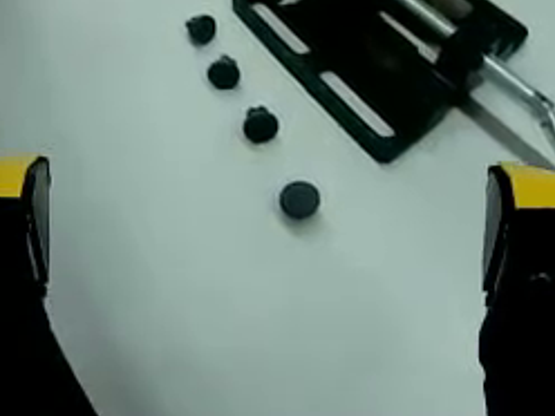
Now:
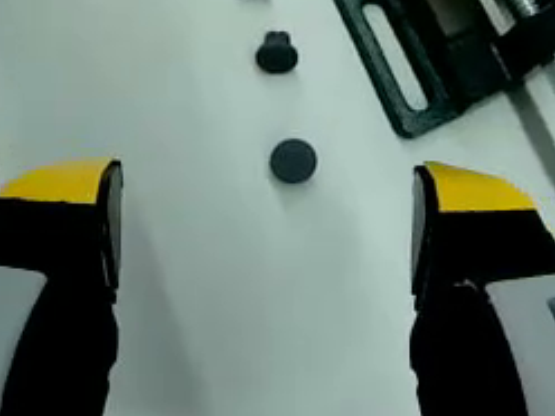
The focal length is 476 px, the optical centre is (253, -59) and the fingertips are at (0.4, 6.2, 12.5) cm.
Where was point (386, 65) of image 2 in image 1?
[351, 112]
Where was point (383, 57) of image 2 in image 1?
[347, 106]
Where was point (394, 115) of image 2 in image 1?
[370, 146]
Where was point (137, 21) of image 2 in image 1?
[132, 126]
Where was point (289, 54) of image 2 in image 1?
[271, 121]
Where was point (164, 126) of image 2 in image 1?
[176, 199]
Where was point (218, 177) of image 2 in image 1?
[232, 230]
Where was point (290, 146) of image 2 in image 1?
[294, 188]
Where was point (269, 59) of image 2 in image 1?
[254, 128]
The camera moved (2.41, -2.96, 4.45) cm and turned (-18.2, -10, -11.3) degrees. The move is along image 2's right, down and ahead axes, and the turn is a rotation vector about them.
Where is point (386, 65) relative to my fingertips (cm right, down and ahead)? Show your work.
In image 1: (351, 112)
Lens distortion: large, but it mostly cancels out here
Without the rotation = (351, 112) rotated by (18.2, 10, 11.3) degrees = (411, -18)
Shift in y = -18 − 65 = -83 px
Pixels from centre = -18 − (-59) = 41 px
Depth = (focal length × move down − pixels from centre × move ahead) ÷ shift = (476 × (-2.96) − 41 × 4.45) ÷ (-83) = (-1408.96 − 182.45) ÷ (-83) = -1591.41 ÷ (-83) = 19.2 cm
Right of the camera ≈ 5.6 cm
Down from the camera ≈ 5.3 cm
Offset = (right, down, depth) − fingertips = (5.6, 5.3, 19.2) − (0.4, 6.2, 12.5) = (5.2, -0.9, 6.7) cm
Between the fingers? no
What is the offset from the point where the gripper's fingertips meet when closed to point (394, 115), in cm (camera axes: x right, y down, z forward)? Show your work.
In image 1: (370, 146)
Lens distortion: too large to triangulate
Depth ≈ 19.1 cm
Right of the camera ≈ 6.2 cm
Down from the camera ≈ 7.6 cm
Offset = (right, down, depth) − fingertips = (6.2, 7.6, 19.1) − (0.4, 6.2, 12.5) = (5.8, 1.4, 6.6) cm
Between the fingers? no
